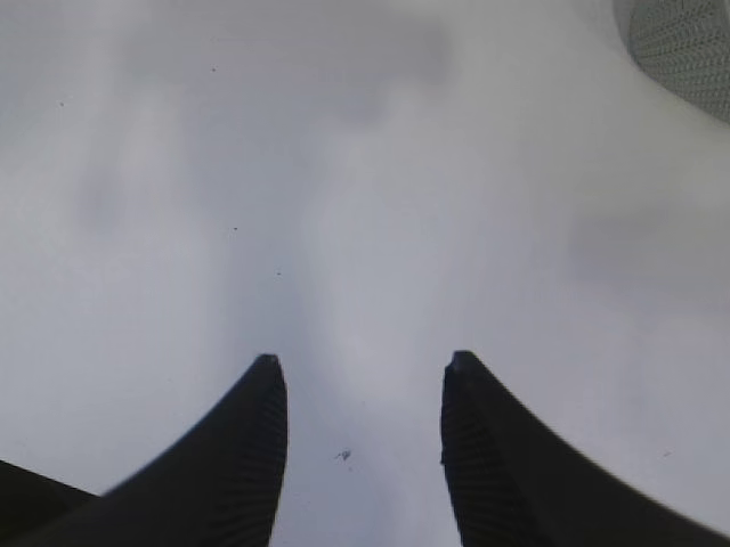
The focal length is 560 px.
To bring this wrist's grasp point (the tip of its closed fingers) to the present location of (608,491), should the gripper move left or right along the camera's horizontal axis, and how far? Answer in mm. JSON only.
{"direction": "right", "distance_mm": 31}

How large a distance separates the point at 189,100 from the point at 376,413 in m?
0.198

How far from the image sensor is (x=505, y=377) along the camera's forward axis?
1.065 ft

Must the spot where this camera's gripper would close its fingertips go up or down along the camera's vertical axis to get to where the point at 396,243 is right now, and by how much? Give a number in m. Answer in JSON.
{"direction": "up", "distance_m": 0.030}

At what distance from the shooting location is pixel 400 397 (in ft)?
1.050

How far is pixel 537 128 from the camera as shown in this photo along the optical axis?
30.9 cm

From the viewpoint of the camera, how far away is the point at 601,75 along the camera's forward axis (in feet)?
1.014

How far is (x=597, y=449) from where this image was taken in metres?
0.335

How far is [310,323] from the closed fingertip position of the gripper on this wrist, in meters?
0.192

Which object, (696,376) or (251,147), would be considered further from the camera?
(696,376)

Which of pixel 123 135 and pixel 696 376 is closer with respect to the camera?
pixel 123 135

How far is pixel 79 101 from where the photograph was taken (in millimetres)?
285

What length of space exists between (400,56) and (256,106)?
8.1 cm

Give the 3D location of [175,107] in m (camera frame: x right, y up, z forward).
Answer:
(-0.099, 0.075, 0.290)

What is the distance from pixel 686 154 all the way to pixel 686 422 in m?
0.159

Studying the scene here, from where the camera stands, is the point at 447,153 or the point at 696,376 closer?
the point at 447,153

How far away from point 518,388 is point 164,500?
11.26 inches

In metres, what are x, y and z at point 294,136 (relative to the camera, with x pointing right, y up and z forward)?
(-0.039, 0.062, 0.297)

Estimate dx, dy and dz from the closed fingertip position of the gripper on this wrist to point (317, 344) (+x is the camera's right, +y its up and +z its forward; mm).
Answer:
(-27, -26, 191)

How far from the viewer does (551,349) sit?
0.325 meters

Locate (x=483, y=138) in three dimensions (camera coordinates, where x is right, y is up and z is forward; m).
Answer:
(0.063, 0.062, 0.307)

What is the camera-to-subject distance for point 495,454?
0.265 feet

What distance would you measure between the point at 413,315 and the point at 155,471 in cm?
24.7

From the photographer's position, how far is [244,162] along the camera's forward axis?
0.297 m

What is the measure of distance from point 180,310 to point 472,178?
175 mm
